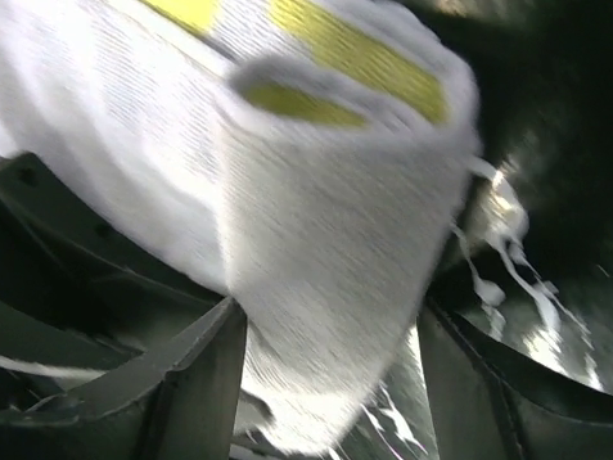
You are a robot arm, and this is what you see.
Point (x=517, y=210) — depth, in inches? From the lens, point (x=517, y=210) is about 4.6 in away.
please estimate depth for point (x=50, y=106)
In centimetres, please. In camera coordinates, point (x=50, y=106) has a depth of 19.4 cm.
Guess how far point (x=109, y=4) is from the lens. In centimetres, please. The estimated depth of point (x=109, y=4) from the camera is 15.4 cm.
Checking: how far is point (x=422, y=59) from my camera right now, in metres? Point (x=422, y=59) sits 0.109 m from the camera.
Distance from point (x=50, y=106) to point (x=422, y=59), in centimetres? The 3D distance between point (x=422, y=59) and point (x=50, y=106) comes to 14.7 cm.
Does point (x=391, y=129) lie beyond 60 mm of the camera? Yes
